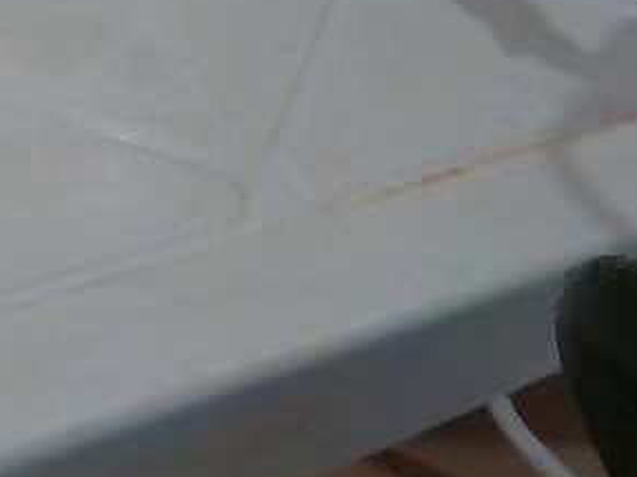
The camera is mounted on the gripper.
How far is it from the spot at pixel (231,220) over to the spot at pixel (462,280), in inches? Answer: 2 in
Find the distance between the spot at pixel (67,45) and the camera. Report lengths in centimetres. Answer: 23 cm
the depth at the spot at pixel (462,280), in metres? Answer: 0.18 m
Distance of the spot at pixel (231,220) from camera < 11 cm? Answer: no
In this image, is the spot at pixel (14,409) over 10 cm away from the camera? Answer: yes
